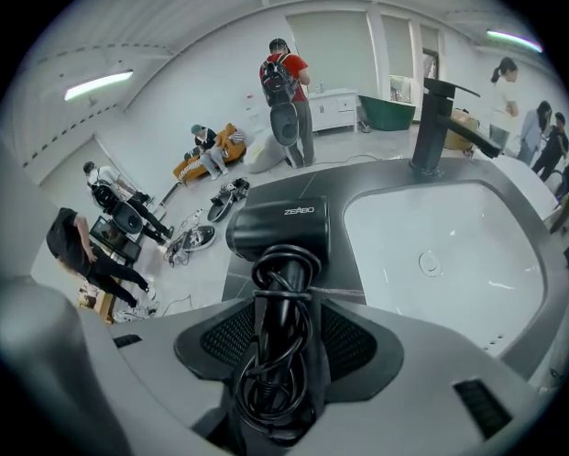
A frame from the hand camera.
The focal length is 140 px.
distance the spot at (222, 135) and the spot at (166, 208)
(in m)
2.18m.
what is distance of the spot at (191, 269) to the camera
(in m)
1.32m.
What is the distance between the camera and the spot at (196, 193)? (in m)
2.56m.
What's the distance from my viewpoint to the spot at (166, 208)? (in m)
2.79m.
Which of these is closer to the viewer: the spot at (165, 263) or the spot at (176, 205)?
The spot at (165, 263).
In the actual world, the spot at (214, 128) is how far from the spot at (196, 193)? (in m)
1.52m.
